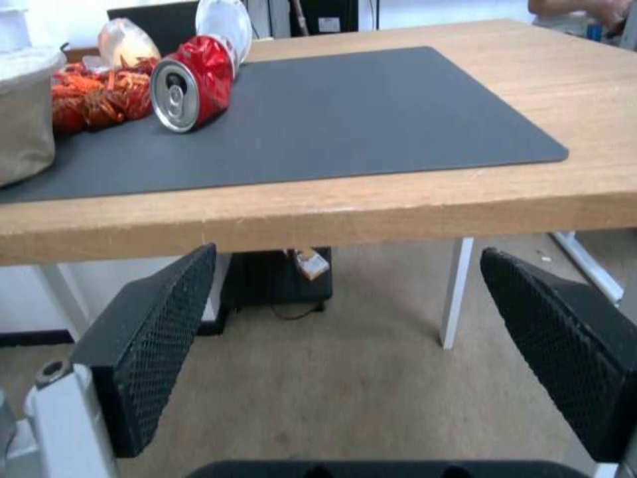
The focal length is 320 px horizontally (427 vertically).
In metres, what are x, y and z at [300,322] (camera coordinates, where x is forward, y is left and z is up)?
(1.187, 0.073, -0.224)

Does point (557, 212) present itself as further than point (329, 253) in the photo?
No

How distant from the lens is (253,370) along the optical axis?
1053 mm

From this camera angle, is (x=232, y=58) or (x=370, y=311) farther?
(x=370, y=311)

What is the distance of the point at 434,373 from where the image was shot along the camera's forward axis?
1.007 m

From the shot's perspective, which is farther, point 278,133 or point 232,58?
point 232,58

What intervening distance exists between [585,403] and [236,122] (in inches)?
12.64

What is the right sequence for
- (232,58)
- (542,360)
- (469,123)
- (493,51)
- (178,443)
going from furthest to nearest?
(178,443) → (493,51) → (232,58) → (469,123) → (542,360)

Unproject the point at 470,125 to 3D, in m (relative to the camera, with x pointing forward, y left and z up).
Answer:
(0.284, -0.132, 0.076)

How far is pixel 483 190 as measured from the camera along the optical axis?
206 millimetres

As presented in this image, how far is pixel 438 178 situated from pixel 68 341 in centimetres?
142.5

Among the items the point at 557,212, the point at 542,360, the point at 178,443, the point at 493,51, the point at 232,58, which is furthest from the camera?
the point at 178,443

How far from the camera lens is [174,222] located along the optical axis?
205 mm

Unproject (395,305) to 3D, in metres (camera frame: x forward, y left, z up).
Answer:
(1.220, -0.280, -0.182)

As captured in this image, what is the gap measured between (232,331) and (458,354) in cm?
77.6

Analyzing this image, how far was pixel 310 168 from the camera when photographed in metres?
0.243

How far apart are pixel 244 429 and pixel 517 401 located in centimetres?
78.3

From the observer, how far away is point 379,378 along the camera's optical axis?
1.008 metres

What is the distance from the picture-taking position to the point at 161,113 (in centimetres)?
31.4

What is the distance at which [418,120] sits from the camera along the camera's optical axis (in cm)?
30.1

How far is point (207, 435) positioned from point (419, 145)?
2.961ft

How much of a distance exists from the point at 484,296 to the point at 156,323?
132.5 centimetres

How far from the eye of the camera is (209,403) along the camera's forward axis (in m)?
0.984
